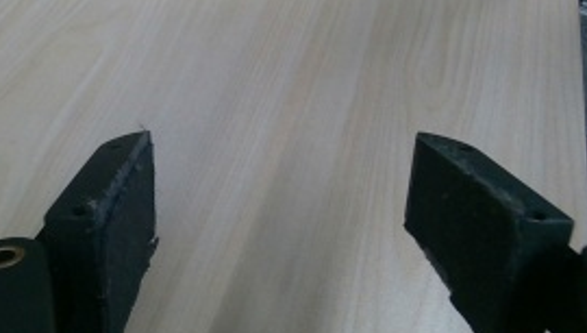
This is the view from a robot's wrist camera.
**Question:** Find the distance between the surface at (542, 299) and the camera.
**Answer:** 7.8 cm

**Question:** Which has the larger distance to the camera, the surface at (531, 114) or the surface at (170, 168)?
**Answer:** the surface at (531, 114)

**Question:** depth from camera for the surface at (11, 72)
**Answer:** 21.2 cm

